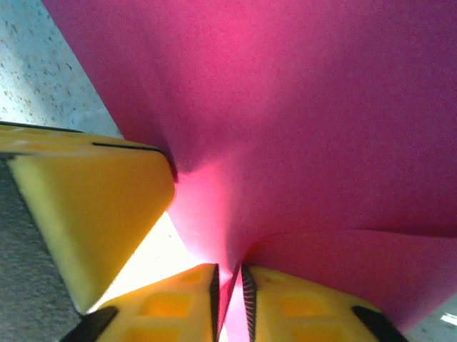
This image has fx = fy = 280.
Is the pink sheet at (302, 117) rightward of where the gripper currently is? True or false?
True

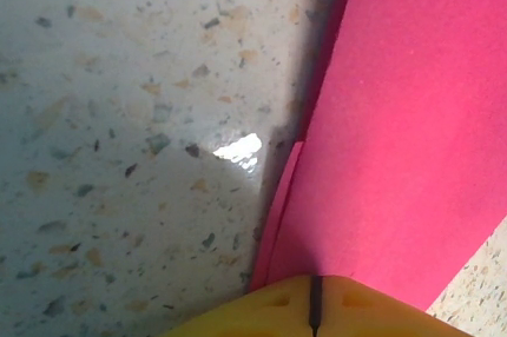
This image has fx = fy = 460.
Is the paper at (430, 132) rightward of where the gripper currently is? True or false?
True

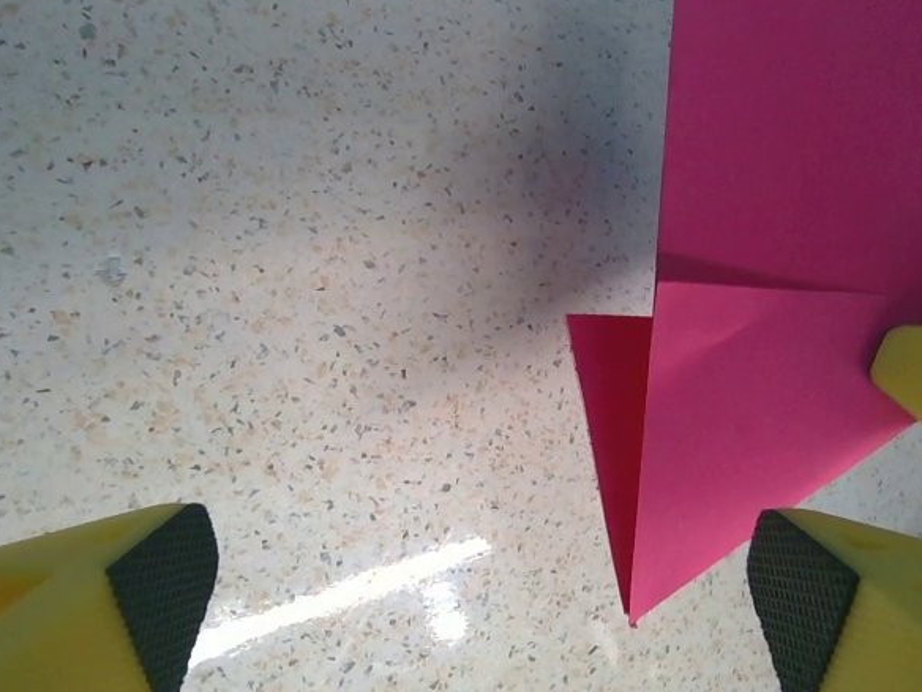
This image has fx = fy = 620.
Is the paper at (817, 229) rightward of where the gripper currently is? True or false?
True

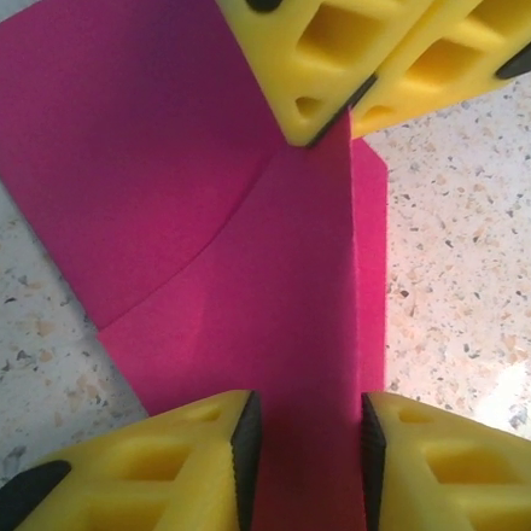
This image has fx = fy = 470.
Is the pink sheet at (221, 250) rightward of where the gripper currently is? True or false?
False

